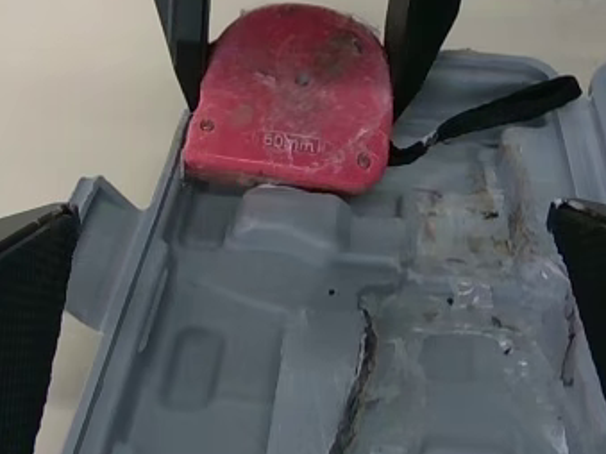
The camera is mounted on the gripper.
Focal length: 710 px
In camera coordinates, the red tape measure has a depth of 20.4 centimeters.
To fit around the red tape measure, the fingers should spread 5.6 centimeters.
